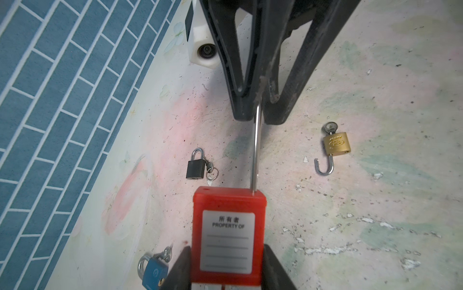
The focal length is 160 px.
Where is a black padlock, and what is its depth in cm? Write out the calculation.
Pixel: (195, 170)
Endpoints: (194, 179), (199, 148)
Size in pixels = √((199 − 194)² + (179 − 148)²) = 31 px
Physical size ≈ 5.5 cm
Depth = focal length × physical size ÷ size in pixels = 160 × 5.5 ÷ 31 = 28.4 cm
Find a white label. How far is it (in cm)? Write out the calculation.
Pixel: (227, 236)
Endpoints: (201, 240), (253, 243)
Size in pixels = √((253 − 201)² + (243 − 240)²) = 52 px
Physical size ≈ 2.6 cm
Depth = focal length × physical size ÷ size in pixels = 160 × 2.6 ÷ 52 = 8.0 cm
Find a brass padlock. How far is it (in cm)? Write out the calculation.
Pixel: (336, 145)
Endpoints: (327, 175), (338, 133)
Size in pixels = √((338 − 327)² + (175 − 133)²) = 43 px
Physical size ≈ 4.3 cm
Depth = focal length × physical size ÷ size in pixels = 160 × 4.3 ÷ 43 = 16.0 cm
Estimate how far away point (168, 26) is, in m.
0.567
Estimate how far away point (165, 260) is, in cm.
25.2
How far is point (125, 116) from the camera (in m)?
0.528
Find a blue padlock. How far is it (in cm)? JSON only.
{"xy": [153, 276], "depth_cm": 23.7}
